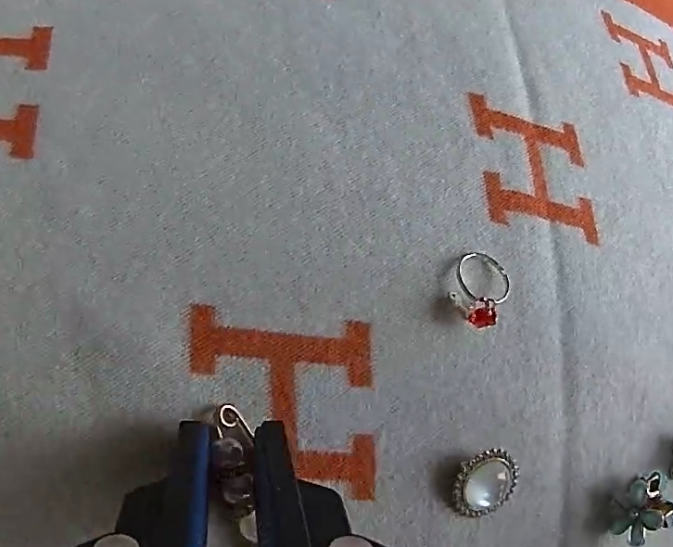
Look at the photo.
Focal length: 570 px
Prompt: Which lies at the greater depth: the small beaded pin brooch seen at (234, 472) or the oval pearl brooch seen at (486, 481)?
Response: The oval pearl brooch.

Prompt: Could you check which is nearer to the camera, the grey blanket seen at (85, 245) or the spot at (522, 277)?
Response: The grey blanket seen at (85, 245).

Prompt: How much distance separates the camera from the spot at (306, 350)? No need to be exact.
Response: 0.14 meters.

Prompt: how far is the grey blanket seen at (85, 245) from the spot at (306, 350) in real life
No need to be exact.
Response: 0.06 meters.

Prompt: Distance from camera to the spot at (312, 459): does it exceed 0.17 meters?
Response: No.

